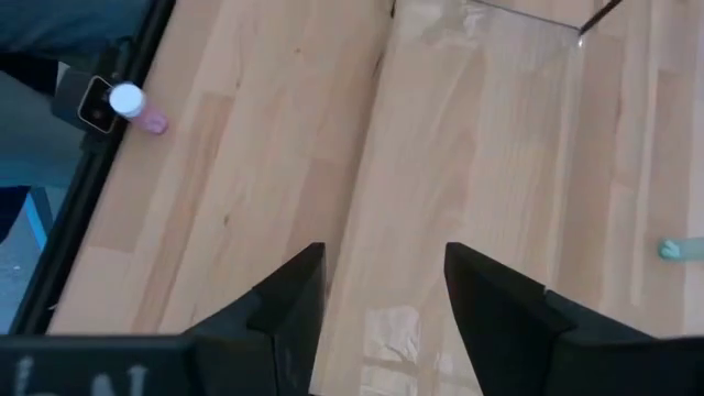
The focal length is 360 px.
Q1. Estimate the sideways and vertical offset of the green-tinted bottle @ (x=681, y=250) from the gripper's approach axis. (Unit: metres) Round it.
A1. right 0.33 m, then down 0.13 m

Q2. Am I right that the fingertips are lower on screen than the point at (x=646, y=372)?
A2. no

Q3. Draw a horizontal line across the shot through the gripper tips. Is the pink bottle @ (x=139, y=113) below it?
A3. no

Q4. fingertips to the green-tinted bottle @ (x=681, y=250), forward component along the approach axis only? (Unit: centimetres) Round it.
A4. 23 cm

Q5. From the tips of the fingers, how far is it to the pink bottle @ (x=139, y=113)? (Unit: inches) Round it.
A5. 12 in

